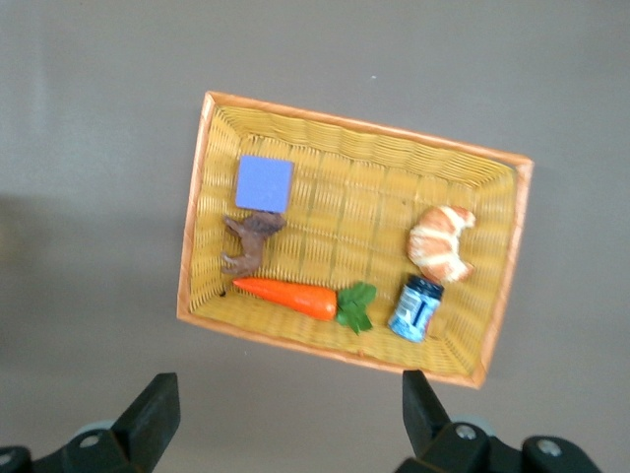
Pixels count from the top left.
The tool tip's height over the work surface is 36.0cm.
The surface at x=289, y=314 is 1.9cm above the work surface.
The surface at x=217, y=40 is 0.0cm above the work surface.
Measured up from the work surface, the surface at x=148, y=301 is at 0.0cm.
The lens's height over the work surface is 51.8cm.
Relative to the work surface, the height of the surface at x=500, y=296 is 6.1cm.
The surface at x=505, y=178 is 4.9cm above the work surface.
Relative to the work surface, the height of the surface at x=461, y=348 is 2.7cm.
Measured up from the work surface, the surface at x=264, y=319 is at 3.6cm.
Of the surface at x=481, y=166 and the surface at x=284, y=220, the surface at x=284, y=220 is lower.
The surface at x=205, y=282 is 3.3cm above the work surface.
